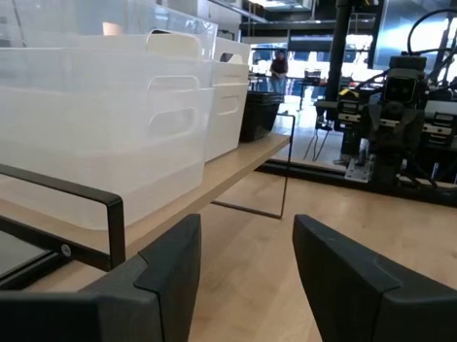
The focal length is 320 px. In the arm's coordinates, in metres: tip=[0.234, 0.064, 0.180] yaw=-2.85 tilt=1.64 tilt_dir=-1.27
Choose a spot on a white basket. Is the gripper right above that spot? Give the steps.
White basket: at (115, 141)
Spot straight below the gripper: below the image
Error right in the image ~ -0.068 m
Error up in the image ~ 0.072 m
Image right, in the arm's axes = (cos(yaw), sin(yaw)) = (cos(-2.85), sin(-2.85)) = (-0.958, -0.287)
Image up, in the arm's axes = (-sin(yaw), cos(yaw)) = (0.287, -0.958)
Move = error right * image right + error up * image up = -0.068 * (-0.958, -0.287) + 0.072 * (0.287, -0.958) = (0.086, -0.049) m
Target = tip + move = (0.234, 0.064) + (0.086, -0.049) = (0.320, 0.015) m
Distance to move = sqrt(0.086**2 + (-0.049)**2) = 0.099 m
Lined up (within 0.02 m)? 0.099 >= 0.02, so no
